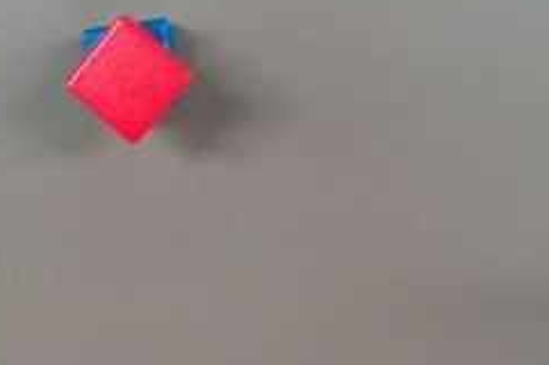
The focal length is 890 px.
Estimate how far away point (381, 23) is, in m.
0.552
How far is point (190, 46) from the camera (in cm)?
55.6
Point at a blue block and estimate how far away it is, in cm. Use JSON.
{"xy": [158, 28], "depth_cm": 51.1}
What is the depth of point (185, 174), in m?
0.578
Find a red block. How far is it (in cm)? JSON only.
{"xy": [130, 76], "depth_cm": 46.9}
